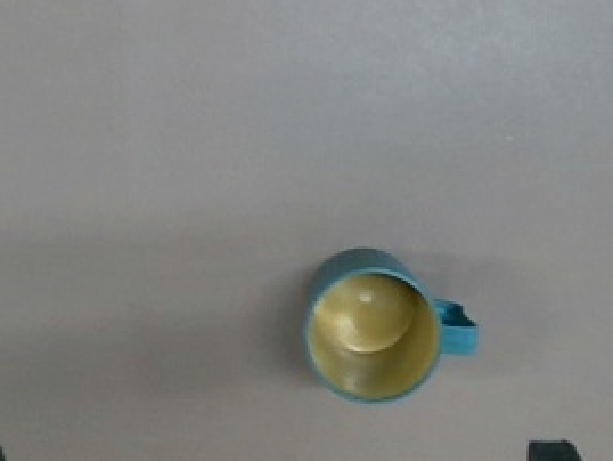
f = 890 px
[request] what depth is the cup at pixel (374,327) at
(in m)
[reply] 0.617 m
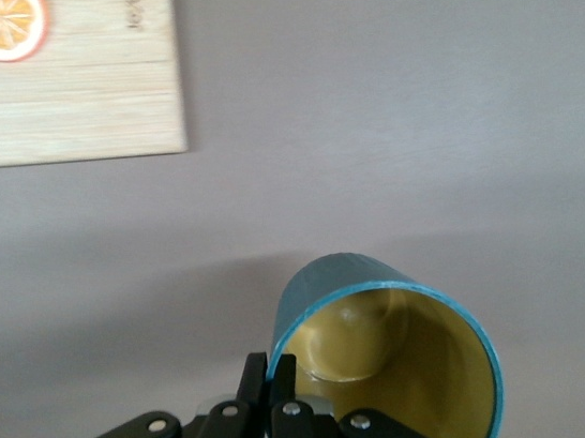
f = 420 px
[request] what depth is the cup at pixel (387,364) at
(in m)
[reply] 0.218 m
